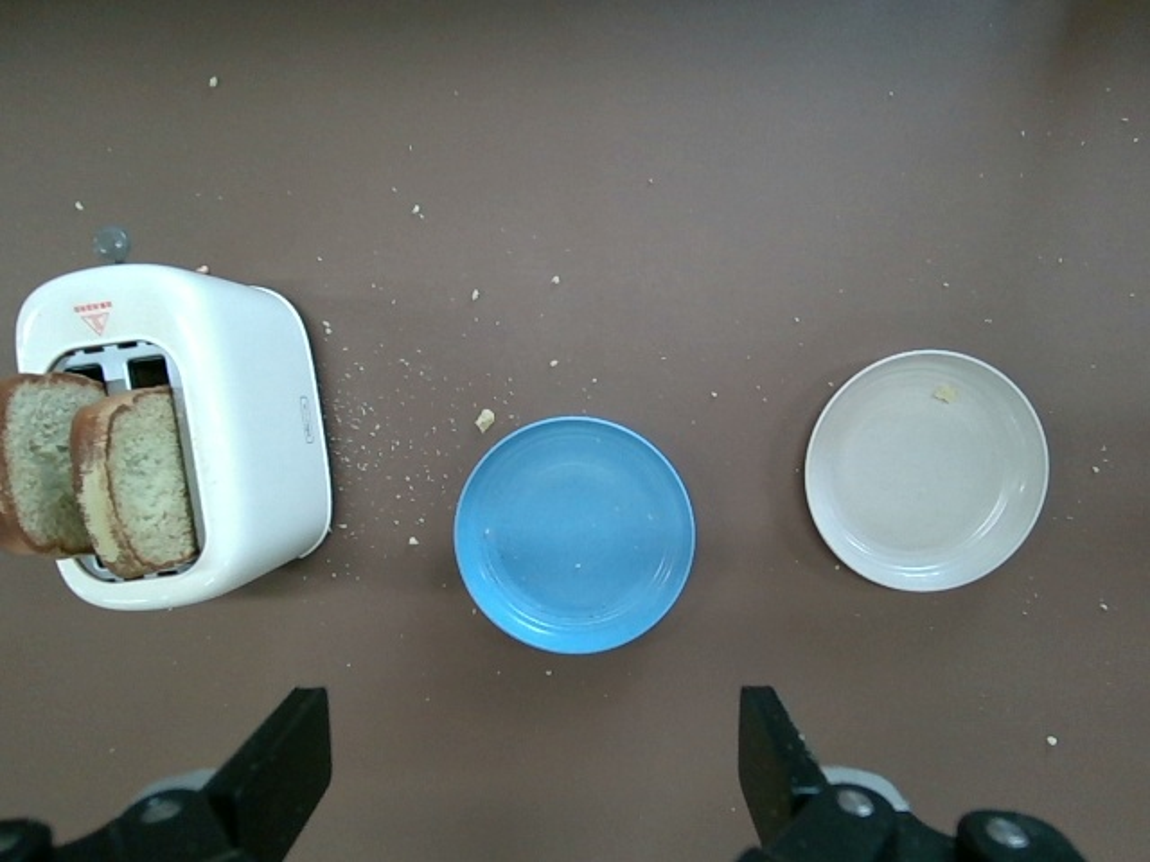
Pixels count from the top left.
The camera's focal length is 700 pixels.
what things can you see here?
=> toaster, two bread slices, two plates, crumbs
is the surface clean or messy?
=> it's messy, with crumbs scattered all over it.
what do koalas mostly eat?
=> koalas mostly eat eucalyptus leaves.
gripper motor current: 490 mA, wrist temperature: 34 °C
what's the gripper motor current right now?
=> the gripper motor current is 490 mA.
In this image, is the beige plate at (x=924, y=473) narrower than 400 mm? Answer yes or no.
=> yes
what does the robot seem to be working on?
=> moving bread between a toaster and plates
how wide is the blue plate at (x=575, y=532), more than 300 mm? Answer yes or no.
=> no
